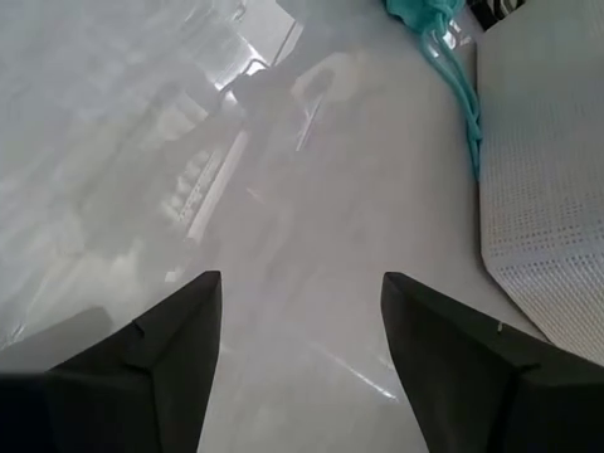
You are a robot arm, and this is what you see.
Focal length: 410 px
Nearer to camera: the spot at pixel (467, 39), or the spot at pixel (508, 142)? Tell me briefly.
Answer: Should be the spot at pixel (508, 142).
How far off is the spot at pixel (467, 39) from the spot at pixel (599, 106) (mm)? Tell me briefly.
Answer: Looks like 182 millimeters.
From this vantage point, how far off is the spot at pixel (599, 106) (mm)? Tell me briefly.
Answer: The spot at pixel (599, 106) sits about 325 millimeters away.
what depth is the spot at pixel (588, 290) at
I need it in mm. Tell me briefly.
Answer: Looks like 293 millimeters.
